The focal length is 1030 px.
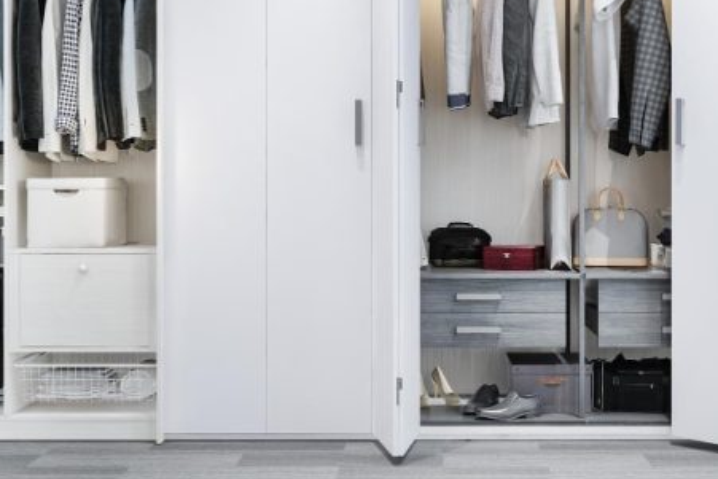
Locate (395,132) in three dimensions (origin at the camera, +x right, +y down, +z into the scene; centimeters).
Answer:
(13, -39, 371)

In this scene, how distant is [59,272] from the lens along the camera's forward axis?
4.13m

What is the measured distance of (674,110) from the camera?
12.8 feet

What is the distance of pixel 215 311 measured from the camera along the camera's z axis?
4082mm

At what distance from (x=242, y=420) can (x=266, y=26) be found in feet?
5.06

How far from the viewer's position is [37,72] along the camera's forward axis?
163 inches

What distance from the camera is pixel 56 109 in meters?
4.12

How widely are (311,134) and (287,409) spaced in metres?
1.08

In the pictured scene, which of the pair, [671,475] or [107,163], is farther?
[107,163]

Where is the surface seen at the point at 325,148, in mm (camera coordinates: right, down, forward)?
(-130, -355, 4024)

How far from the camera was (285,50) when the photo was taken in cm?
401

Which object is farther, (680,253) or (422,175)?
(422,175)

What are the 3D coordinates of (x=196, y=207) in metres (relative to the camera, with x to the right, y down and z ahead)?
(-0.63, -0.13, 4.07)

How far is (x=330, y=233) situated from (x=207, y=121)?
25.5 inches

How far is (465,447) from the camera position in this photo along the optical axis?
3993mm

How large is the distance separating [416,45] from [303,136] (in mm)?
566

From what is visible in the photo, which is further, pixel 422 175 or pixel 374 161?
pixel 422 175

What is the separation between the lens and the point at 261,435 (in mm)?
4102

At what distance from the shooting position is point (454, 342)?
168 inches

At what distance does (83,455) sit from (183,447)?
37 centimetres

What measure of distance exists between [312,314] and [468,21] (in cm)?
137
